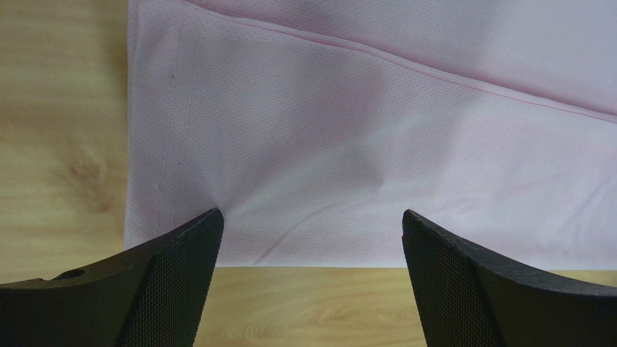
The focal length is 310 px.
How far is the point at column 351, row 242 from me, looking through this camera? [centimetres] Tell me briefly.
18.5 centimetres.
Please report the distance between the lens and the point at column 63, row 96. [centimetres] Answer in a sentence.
The depth is 11.0 centimetres.
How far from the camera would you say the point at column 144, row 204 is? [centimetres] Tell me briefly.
Around 13.9 centimetres.
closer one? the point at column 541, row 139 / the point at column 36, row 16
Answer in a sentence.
The point at column 36, row 16 sits closer.
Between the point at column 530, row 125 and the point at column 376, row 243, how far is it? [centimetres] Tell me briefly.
Somewhere around 10.8 centimetres.
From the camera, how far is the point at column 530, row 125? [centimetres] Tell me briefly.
About 17.0 centimetres from the camera.
